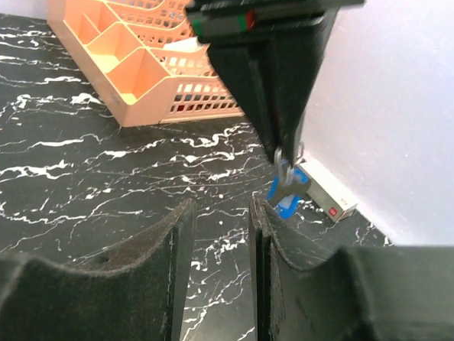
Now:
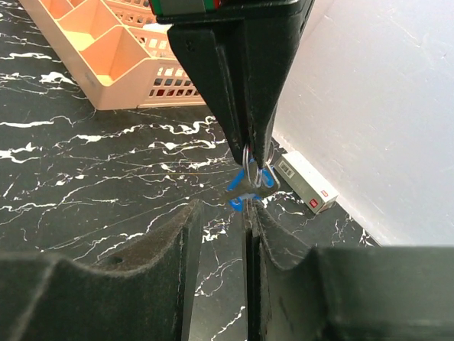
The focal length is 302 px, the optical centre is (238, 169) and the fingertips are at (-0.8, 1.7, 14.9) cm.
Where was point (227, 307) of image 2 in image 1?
[247, 314]
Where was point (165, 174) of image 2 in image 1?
[186, 186]
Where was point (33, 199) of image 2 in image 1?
[66, 212]
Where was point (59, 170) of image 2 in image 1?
[88, 184]
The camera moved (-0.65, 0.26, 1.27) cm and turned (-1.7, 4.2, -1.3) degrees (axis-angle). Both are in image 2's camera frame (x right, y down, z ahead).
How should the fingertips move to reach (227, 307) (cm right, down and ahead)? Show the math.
In image 1: (247, 314)
Lens distortion: small
With the camera's turn undone = (247, 314) rotated by (1.7, -4.2, 1.3) degrees = (222, 303)
Disparity in x = 222 - 227 = -5 px, too small to triangulate
Depth ≈ 31.2 cm
Right of the camera = (x - centre x) * depth / focal length = (227 - 238) * 31.2 / 302 = -1.1 cm
Down from the camera = (y - centre y) * depth / focal length = (307 - 169) * 31.2 / 302 = 14.3 cm
Offset = (right, down, depth) - fingertips = (-1.1, 14.3, 31.2) - (-0.8, 1.7, 14.9) = (-0.3, 12.6, 16.3) cm
Between the fingers? no
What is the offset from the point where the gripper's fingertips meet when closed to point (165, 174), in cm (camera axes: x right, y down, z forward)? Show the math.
In image 1: (186, 186)
Lens distortion: small
With the camera's turn undone = (186, 186) rotated by (1.7, -4.2, 1.3) degrees = (163, 176)
Disparity in x = 163 - 165 = -2 px, too small to triangulate
Depth ≈ 40.2 cm
Right of the camera = (x - centre x) * depth / focal length = (165 - 238) * 40.2 / 302 = -9.7 cm
Down from the camera = (y - centre y) * depth / focal length = (174 - 169) * 40.2 / 302 = 0.7 cm
Offset = (right, down, depth) - fingertips = (-9.7, 0.7, 40.2) - (-0.8, 1.7, 14.9) = (-8.9, -1.0, 25.3) cm
Between the fingers? no
